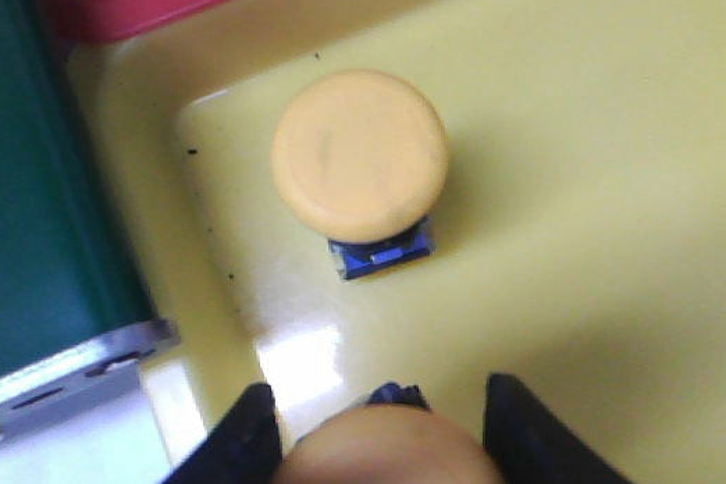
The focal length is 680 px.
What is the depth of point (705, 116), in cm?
22.1
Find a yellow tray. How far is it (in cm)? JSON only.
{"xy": [623, 82], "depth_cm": 22.1}
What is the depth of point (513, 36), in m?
0.221
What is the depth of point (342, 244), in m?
0.159
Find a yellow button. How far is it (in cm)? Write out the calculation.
Pixel: (360, 159)
Opposite edges: (271, 156), (447, 156)
Size in the image = 447 − 271 = 176 px
Real size ≈ 3.6 cm
Depth = focal length × real size ÷ size in the image = 680 × 3.6 ÷ 176 = 13.9 cm
